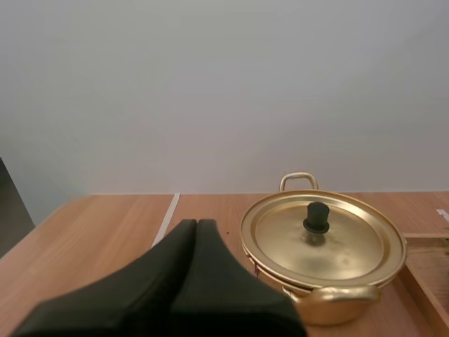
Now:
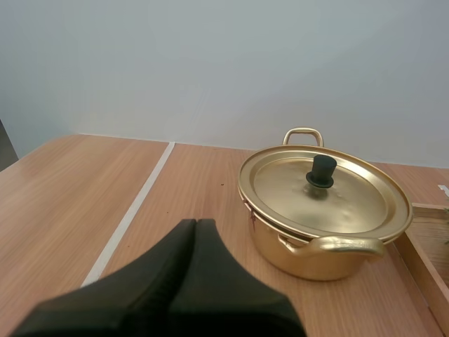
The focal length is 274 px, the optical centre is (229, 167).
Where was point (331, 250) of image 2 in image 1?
[330, 301]
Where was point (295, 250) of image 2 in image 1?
[298, 300]
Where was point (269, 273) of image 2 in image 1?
hidden
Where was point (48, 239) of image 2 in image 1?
out of view
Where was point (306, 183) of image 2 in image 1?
[304, 230]
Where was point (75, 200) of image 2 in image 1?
hidden
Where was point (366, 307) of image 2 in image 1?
out of view
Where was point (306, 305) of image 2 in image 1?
out of view
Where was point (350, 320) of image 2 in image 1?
out of view
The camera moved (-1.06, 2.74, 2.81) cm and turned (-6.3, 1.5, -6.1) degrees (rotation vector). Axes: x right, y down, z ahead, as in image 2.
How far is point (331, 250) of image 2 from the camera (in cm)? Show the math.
Same point in image 1: (330, 301)
Lens distortion: small
Corrected for the turn = (330, 301) rotated by (6.3, -1.5, 6.1) degrees = (305, 273)
Shift in x = 305 − 331 = -26 px
Pixels from centre = 305 − 229 = 76 px
Depth = (focal length × move right − pixels from centre × move ahead) / shift = (274 × (-1.06) − 76 × 2.81) / (-26) = (-290.44 − 213.56) / (-26) = -504 / (-26) = 19.4 cm
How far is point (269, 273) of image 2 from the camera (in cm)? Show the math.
Same point in image 1: hidden, so can't triangulate
Depth by eye ≈ 27.3 cm
